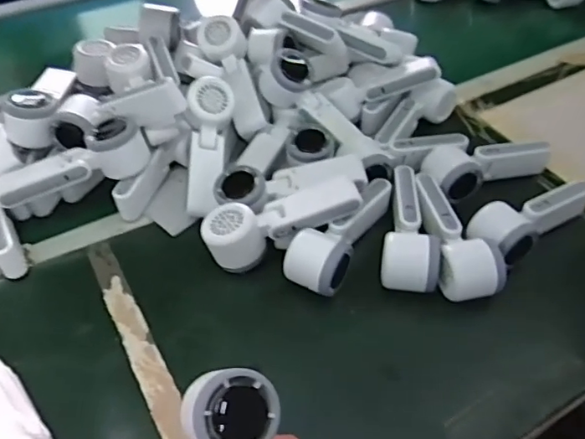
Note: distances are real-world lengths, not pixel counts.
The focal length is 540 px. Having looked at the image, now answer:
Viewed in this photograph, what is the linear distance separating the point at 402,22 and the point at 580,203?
0.637 m

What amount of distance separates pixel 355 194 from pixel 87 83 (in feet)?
1.404

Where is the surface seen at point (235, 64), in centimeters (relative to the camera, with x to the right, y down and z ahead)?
(-7.4, -20.2, 70.9)

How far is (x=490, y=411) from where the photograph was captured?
18.26 inches

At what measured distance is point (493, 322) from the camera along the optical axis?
0.504 meters

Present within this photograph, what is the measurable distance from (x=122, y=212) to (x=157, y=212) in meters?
0.040

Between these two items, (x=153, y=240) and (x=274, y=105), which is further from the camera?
(x=274, y=105)

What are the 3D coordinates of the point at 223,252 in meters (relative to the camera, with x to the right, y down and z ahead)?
(-0.071, 0.034, 0.565)

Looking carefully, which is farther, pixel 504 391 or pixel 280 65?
pixel 280 65

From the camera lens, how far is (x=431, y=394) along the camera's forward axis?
1.602 ft

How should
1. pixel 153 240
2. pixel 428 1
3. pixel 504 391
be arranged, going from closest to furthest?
pixel 504 391 → pixel 153 240 → pixel 428 1

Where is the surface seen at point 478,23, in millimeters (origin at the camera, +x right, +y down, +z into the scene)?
(379, -398, 1084)

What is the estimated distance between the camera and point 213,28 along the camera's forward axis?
71.0 centimetres

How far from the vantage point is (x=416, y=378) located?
1.658 ft

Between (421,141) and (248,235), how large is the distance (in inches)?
10.36

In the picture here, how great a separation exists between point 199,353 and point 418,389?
209mm

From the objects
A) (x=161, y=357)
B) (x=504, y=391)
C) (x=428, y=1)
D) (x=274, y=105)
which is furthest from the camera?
(x=428, y=1)

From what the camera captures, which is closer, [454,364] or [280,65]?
[454,364]

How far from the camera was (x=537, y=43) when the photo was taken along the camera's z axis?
3.446ft

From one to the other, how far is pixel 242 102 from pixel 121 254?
0.245 meters

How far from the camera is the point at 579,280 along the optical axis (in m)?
0.611

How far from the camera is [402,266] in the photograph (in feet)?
1.749

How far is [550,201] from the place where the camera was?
580 millimetres
